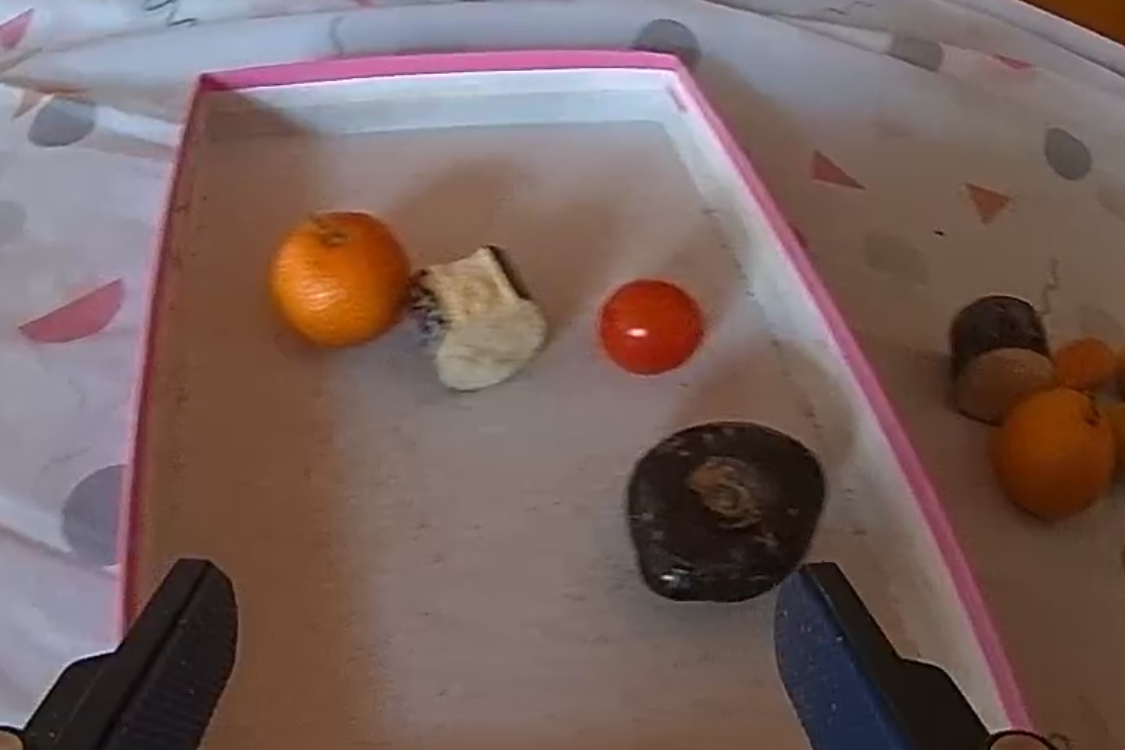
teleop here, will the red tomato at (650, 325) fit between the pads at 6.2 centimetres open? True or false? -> true
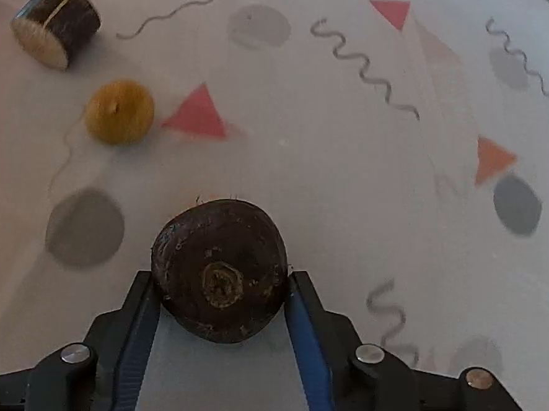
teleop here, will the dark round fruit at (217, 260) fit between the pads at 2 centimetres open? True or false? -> false
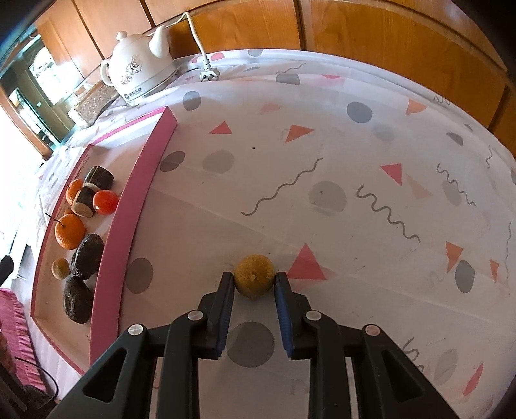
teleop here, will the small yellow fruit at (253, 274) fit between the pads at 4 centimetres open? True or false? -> true
